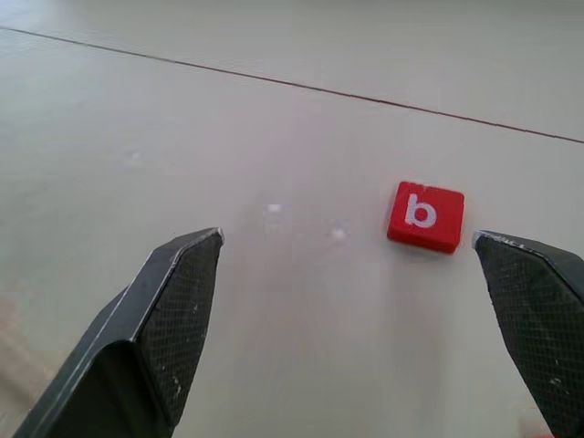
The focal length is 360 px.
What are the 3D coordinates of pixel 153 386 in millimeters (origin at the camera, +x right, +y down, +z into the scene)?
(-23, 29, 61)

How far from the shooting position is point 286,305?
14.4 centimetres

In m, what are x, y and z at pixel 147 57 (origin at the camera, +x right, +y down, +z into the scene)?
(-0.110, -0.127, 0.280)

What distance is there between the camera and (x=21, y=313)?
0.153 meters

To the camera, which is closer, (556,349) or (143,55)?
(556,349)

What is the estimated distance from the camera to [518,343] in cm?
7.8

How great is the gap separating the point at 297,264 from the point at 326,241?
0.018m

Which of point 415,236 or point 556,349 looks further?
point 415,236

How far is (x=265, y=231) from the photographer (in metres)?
0.171

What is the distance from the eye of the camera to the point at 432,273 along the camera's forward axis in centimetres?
15.3

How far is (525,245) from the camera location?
0.079 metres

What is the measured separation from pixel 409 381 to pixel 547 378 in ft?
0.189

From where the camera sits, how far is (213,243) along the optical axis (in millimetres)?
94

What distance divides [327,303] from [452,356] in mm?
49

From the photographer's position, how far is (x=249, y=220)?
0.575ft

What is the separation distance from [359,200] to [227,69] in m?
0.149

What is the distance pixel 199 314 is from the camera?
81 mm

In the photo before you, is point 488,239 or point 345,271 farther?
point 345,271

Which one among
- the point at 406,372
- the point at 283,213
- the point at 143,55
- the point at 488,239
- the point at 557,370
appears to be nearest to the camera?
the point at 557,370

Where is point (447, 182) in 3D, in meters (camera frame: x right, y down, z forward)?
(0.082, -0.018, 0.182)

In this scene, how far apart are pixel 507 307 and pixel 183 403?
0.074 metres

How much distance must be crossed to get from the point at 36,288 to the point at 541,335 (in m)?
0.187

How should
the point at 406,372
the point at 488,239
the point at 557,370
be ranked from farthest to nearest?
the point at 406,372 → the point at 488,239 → the point at 557,370
